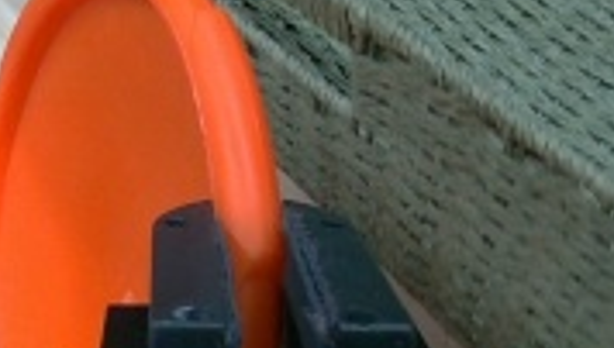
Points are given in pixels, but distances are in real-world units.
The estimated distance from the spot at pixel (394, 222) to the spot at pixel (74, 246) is 4.7 inches.
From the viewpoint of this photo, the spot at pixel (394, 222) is 11.0 inches away.
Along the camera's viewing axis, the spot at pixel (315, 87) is 10.6 inches out.
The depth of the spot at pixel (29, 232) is 8.9 inches.
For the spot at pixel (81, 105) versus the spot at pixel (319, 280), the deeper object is the spot at pixel (81, 105).
